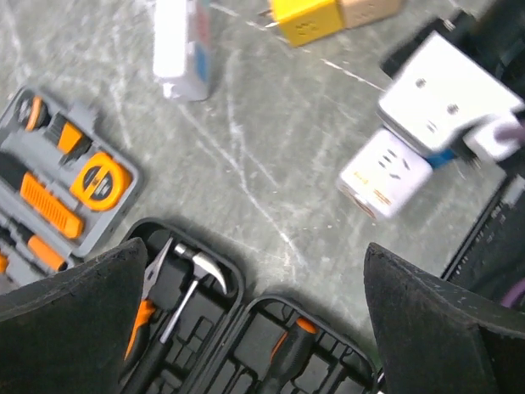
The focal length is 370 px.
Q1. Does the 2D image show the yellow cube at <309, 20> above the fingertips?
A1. Yes

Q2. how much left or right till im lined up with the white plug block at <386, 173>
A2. Right by 0.101 m

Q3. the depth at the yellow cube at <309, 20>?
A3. 0.354 m

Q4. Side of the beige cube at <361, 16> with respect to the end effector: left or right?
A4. Right

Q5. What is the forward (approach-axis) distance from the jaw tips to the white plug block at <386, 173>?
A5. 0.131 m

